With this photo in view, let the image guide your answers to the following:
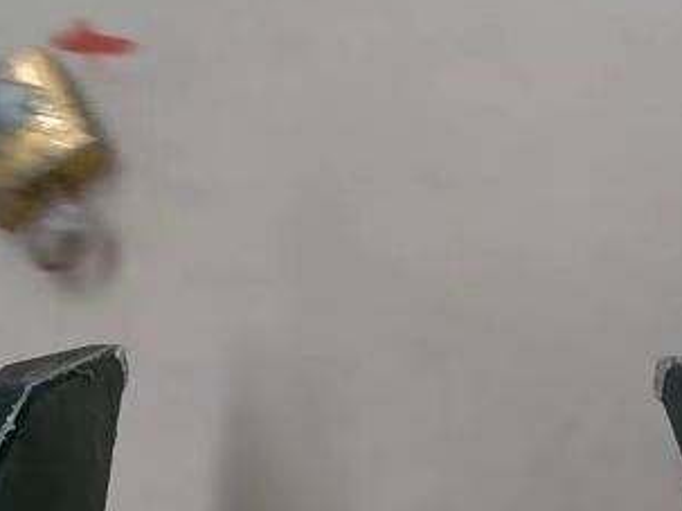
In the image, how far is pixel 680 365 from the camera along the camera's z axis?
97 millimetres

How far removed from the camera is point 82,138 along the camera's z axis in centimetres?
14.7

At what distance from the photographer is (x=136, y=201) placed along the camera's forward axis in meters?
0.14

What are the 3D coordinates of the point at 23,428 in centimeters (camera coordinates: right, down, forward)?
(-2.5, 1.4, 6.9)

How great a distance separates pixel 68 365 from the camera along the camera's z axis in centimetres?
8.5

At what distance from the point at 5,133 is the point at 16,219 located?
0.01 m

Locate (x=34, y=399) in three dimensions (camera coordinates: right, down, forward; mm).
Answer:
(-26, 12, 73)

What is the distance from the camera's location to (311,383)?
0.424 ft

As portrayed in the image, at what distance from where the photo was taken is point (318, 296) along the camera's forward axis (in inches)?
5.28

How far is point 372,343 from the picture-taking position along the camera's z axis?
0.423 ft

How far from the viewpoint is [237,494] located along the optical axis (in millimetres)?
124

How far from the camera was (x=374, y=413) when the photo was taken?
0.12 metres

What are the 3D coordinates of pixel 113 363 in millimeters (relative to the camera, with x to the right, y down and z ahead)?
(-25, 12, 98)

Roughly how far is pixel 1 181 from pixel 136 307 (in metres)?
0.03
